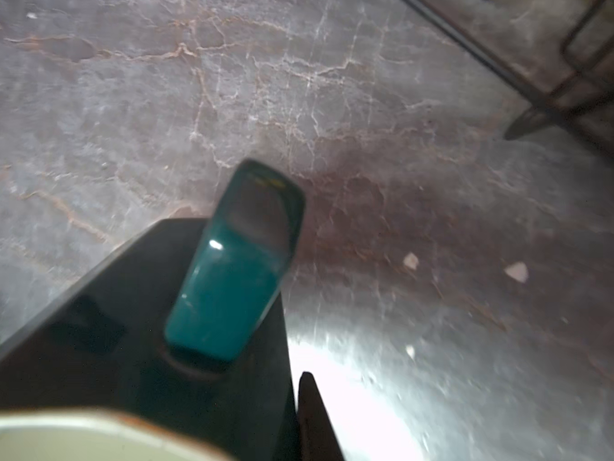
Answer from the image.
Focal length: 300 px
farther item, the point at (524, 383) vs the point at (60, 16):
point at (60, 16)
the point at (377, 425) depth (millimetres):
170
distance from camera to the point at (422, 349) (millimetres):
166
